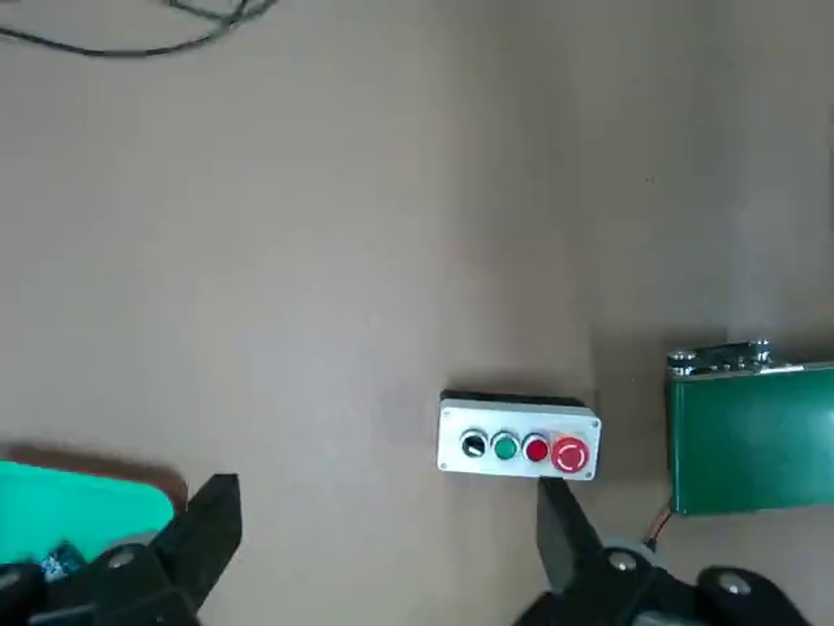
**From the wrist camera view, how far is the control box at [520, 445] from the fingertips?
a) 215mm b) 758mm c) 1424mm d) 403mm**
d) 403mm

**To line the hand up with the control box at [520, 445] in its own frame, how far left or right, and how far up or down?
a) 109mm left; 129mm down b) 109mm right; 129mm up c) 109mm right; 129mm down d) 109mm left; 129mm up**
c) 109mm right; 129mm down

